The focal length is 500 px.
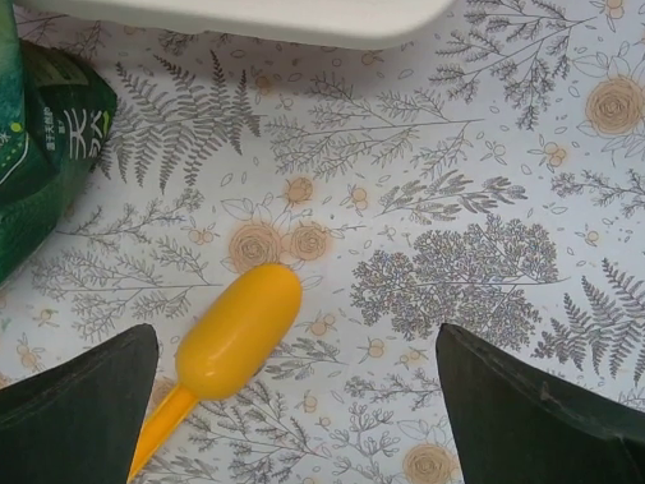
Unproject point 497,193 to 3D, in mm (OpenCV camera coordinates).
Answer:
(128, -35, 377)

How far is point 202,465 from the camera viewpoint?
398mm

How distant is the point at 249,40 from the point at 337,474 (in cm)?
34.3

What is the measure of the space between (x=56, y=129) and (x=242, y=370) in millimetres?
199

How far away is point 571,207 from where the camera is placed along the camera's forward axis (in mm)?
377

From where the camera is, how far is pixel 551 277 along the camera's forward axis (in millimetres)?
381

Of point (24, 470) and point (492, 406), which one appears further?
point (492, 406)

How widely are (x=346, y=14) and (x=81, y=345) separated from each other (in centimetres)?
31.6

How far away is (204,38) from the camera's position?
1.224ft

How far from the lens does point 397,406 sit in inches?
15.38

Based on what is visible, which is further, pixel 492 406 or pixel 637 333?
pixel 637 333

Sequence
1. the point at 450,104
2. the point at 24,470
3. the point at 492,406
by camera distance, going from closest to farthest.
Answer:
the point at 24,470 < the point at 492,406 < the point at 450,104

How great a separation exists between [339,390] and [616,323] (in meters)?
0.216

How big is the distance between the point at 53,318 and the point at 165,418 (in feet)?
0.403

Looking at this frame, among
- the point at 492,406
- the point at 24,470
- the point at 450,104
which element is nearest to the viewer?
the point at 24,470

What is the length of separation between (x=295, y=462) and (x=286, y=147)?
0.250 metres

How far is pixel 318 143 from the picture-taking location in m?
0.377

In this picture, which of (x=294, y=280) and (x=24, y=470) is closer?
(x=24, y=470)

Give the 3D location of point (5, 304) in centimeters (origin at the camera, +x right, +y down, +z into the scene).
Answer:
(-25.7, 5.1, 39.1)

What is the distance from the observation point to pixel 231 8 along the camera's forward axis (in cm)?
26.0

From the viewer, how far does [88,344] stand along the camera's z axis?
0.393 metres

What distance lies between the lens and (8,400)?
0.084 meters

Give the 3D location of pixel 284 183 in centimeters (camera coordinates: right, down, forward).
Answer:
(-2.9, -4.4, 38.0)
